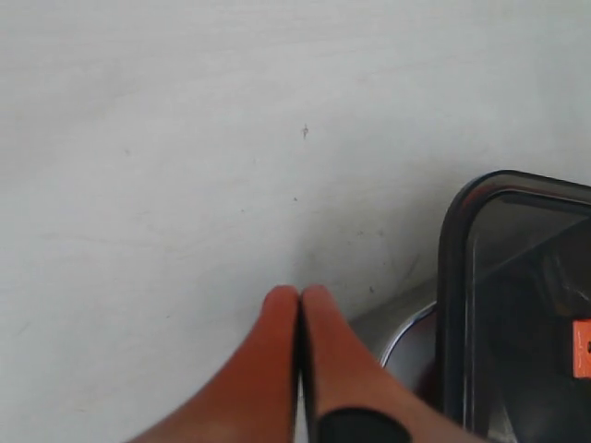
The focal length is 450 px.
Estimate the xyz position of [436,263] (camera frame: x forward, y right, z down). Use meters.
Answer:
(0.281, 0.088, 0.039)

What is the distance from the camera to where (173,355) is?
0.693 feet

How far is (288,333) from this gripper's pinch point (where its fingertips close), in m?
0.030

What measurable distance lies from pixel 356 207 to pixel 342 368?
188 millimetres

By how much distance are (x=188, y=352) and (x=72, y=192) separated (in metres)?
0.090

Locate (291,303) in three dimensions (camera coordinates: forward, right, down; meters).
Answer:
(0.104, -0.001, 0.023)

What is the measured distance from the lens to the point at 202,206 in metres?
0.226

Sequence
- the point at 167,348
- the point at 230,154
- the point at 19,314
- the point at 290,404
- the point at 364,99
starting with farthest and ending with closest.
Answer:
the point at 364,99 → the point at 230,154 → the point at 167,348 → the point at 19,314 → the point at 290,404

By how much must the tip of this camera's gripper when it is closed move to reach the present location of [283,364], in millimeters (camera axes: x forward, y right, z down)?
(-40, -4, -3)

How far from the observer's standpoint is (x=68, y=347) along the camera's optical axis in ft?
0.638

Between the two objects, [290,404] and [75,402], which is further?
[75,402]

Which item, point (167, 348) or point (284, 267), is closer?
point (167, 348)

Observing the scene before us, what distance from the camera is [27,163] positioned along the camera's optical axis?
19.7 centimetres

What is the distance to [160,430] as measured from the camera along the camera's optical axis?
60 millimetres

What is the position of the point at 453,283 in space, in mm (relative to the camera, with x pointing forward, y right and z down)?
(187, 65, 34)

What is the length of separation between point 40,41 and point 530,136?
31.3 cm

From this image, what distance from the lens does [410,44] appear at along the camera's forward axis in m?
0.298

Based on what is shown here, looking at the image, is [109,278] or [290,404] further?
[109,278]

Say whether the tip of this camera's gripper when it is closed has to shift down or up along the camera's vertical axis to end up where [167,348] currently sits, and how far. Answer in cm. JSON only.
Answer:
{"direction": "down", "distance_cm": 3.6}

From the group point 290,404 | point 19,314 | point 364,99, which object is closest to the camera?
point 290,404

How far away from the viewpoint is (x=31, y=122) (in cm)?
20.0

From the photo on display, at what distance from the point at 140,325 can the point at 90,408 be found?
38 mm

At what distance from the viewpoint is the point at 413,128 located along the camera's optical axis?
0.288 meters

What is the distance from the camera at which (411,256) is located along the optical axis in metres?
0.274

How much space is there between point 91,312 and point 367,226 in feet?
0.489

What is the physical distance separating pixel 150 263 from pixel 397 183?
150 mm

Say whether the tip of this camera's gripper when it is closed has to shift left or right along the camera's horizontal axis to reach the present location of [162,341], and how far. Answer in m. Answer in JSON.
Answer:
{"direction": "left", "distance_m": 0.062}
